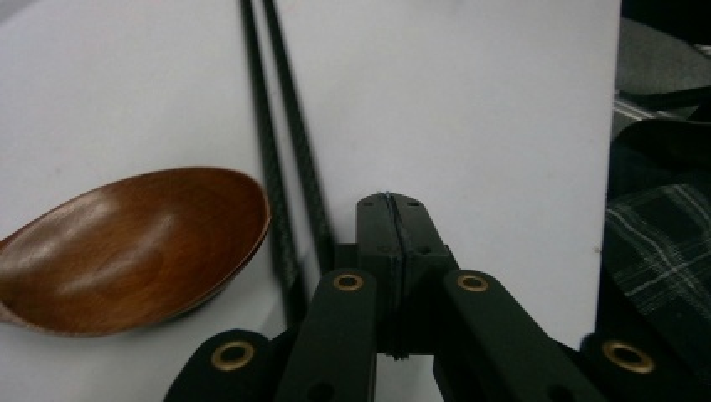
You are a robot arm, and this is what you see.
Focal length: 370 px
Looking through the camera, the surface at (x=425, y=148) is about 14 cm away.
